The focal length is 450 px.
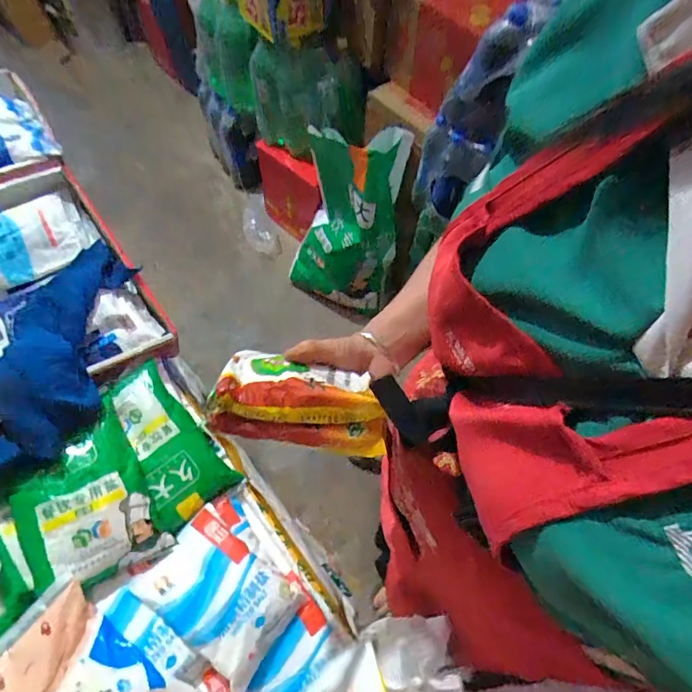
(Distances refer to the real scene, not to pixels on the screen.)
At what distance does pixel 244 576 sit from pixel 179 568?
0.251 feet

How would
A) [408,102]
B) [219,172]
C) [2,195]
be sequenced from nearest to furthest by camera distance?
[2,195]
[408,102]
[219,172]

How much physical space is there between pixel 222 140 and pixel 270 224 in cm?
30.2

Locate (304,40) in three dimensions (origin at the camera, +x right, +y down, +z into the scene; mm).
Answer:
(-99, -736, 1086)

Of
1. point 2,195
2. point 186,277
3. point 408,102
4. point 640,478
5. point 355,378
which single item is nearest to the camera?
point 640,478

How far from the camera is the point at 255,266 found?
5.031ft

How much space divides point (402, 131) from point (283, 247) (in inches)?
24.38

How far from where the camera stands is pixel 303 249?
4.434 ft

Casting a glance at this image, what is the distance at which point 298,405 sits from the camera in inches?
13.24

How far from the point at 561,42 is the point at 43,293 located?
631mm

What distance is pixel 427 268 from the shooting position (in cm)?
47.2

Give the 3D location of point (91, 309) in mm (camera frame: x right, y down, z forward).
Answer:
(-338, -48, 600)

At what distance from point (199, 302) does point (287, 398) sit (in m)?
1.19

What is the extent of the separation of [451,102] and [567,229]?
2.422 feet

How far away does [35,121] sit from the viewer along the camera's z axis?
0.71 m

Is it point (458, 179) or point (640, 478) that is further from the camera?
point (458, 179)

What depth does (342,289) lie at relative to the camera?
1.38 meters

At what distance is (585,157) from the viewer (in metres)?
0.21

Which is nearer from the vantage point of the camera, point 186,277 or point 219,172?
point 186,277

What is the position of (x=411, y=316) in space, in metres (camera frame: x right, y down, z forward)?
(0.066, -0.030, 0.460)

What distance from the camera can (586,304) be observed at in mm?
208

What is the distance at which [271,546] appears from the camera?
577 mm

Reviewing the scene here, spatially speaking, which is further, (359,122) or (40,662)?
(359,122)
